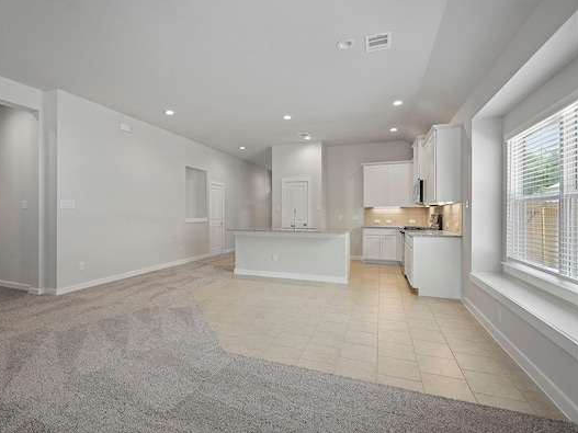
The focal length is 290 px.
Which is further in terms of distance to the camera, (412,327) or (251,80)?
(251,80)

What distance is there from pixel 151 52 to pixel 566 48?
11.9 feet

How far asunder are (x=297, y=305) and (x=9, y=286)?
15.2 ft

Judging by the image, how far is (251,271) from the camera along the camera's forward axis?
5749 millimetres

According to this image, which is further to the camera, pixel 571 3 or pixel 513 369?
pixel 513 369

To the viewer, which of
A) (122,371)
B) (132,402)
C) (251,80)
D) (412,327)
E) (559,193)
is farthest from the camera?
(251,80)

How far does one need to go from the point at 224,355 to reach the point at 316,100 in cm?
387

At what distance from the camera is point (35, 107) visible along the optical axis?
3961 mm

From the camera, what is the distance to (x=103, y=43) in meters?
2.88

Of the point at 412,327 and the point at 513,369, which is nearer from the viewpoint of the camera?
the point at 513,369

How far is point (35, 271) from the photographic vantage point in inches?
160

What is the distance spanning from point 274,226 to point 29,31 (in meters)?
6.01

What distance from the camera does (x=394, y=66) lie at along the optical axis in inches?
143

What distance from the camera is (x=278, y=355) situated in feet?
8.20

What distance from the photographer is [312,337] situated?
293cm

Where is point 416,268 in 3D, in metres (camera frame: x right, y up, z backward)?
(1.85, -0.76, -4.53)

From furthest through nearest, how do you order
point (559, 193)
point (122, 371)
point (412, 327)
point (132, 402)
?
point (412, 327)
point (559, 193)
point (122, 371)
point (132, 402)

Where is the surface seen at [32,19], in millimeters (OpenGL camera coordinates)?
(-2338, 1796, -2465)

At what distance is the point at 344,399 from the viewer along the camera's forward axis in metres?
1.92

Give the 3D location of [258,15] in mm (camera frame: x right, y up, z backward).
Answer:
(-283, 1779, -2577)

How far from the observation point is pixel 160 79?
3.76m

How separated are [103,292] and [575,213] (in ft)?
17.8

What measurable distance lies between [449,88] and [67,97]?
5.41m
